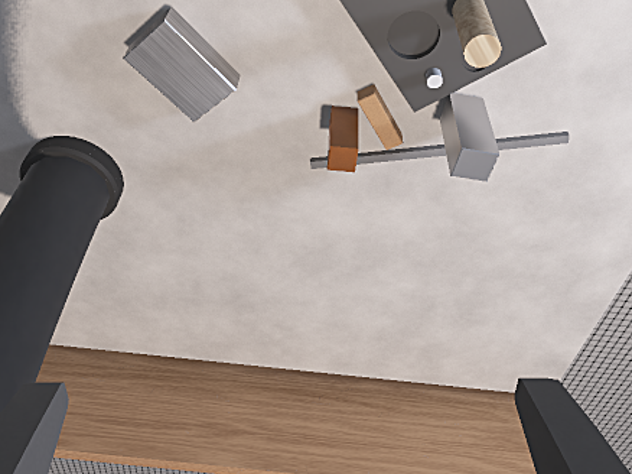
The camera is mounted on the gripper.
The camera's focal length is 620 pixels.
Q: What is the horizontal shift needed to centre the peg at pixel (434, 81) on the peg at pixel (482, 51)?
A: 0.06 m.
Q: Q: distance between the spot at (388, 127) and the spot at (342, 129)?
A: 0.04 m.
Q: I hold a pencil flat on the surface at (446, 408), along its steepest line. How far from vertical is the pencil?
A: 0°.
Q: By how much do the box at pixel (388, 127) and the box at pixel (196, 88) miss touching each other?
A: 0.10 m.
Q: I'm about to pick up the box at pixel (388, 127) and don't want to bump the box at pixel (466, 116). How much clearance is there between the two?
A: 0.03 m.
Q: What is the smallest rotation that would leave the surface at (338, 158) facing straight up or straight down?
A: 0°.
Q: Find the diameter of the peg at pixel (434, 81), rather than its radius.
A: 0.01 m.
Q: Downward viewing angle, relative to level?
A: 46°.
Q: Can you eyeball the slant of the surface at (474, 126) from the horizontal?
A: 90°.
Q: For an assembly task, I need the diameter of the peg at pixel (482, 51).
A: 0.02 m.
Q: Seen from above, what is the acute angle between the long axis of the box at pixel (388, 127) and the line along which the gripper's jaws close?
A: 59°.
